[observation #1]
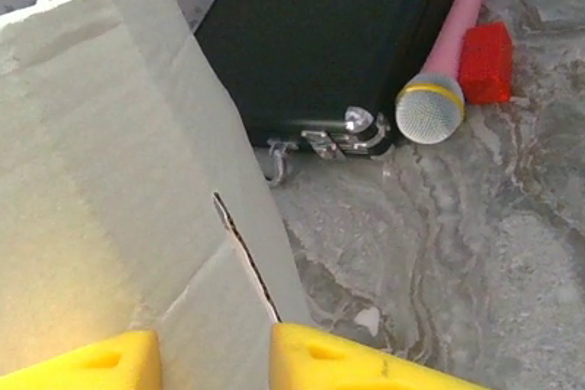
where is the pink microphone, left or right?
right
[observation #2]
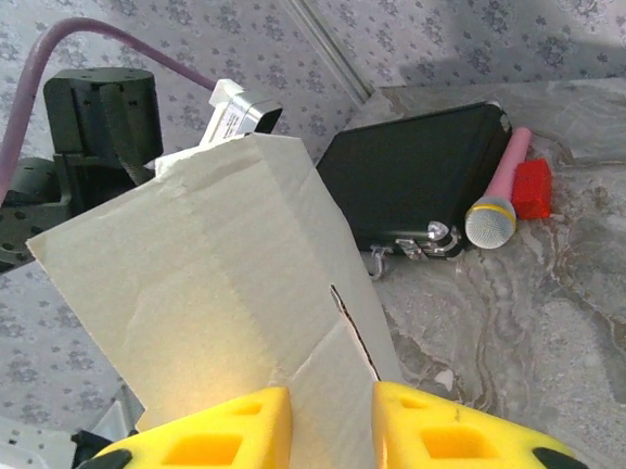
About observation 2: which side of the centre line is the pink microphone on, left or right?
right
